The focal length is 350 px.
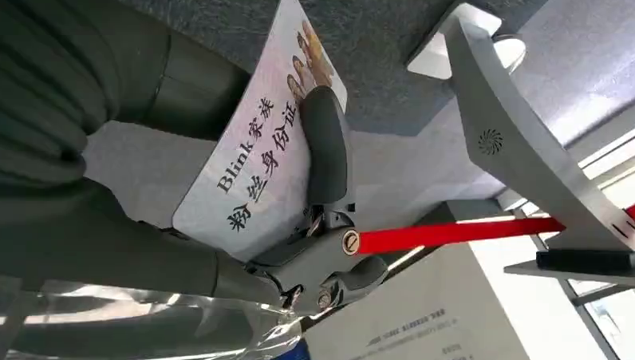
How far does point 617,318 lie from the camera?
288.4 centimetres

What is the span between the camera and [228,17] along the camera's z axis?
105.2 centimetres

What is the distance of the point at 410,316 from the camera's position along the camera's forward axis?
326.7cm

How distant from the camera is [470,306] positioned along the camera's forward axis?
281.2 cm

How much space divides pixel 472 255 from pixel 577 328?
1.167m

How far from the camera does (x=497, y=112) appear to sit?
113.2 centimetres

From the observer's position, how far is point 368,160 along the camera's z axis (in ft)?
6.867

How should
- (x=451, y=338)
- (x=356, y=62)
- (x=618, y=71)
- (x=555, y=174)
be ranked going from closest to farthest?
1. (x=555, y=174)
2. (x=356, y=62)
3. (x=618, y=71)
4. (x=451, y=338)

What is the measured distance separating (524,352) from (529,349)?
60mm

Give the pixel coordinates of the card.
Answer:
[254,164]

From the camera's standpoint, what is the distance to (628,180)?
2.943m

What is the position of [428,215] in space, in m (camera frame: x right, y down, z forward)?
(1.070, 0.346, 3.291)

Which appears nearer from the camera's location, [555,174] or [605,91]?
[555,174]

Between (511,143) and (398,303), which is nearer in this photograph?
(511,143)

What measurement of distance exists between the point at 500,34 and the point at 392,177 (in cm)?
114.3

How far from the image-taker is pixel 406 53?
141.0 cm

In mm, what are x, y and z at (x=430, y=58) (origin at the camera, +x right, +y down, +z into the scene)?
(468, -502, 1411)

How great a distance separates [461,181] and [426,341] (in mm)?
1491
